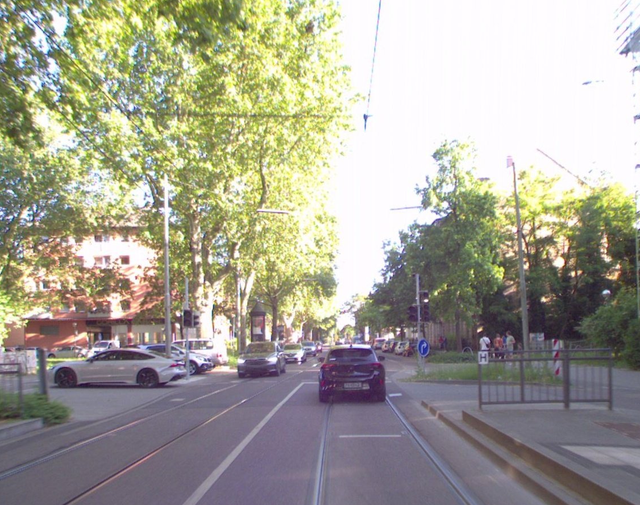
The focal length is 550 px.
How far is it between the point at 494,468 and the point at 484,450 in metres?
0.81

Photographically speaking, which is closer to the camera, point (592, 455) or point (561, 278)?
point (592, 455)

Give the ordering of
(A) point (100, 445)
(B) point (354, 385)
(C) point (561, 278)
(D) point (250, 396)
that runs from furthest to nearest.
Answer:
(C) point (561, 278)
(D) point (250, 396)
(B) point (354, 385)
(A) point (100, 445)

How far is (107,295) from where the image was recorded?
183 feet

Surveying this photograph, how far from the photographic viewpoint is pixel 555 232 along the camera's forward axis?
42777 millimetres

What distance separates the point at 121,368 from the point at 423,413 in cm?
1283

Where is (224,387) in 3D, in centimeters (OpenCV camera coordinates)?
(-342, 476, 1914)

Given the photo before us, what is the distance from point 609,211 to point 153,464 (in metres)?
44.5

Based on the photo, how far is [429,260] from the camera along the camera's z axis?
36285 mm

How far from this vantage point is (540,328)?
45.4 meters

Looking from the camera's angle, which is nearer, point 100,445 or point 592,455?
point 592,455

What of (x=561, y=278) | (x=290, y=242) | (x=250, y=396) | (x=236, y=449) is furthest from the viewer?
(x=561, y=278)

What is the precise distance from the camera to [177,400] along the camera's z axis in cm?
1488

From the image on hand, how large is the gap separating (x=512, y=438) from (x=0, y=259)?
163 ft

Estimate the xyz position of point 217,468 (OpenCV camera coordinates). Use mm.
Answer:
(-1247, 2582, 6376)

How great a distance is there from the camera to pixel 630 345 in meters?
21.3

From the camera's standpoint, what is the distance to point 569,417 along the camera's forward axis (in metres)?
7.74

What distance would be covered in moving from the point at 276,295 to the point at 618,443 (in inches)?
2696

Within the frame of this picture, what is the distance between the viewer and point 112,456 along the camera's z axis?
7413 mm

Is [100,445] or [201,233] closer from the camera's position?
[100,445]

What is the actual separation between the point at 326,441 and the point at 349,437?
0.38 m

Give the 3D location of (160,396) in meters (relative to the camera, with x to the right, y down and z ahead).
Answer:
(-4.88, 4.32, 16.30)

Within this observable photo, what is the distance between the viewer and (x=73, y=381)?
1903 centimetres
